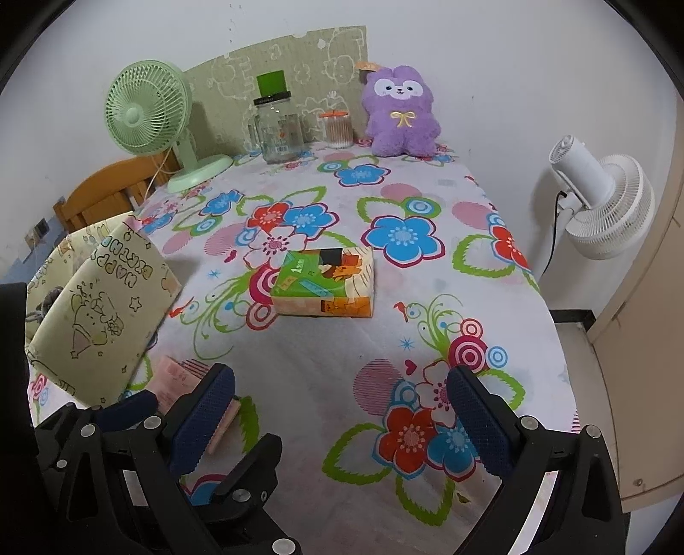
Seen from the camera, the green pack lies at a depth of 18 centimetres.
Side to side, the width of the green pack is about 7 centimetres.
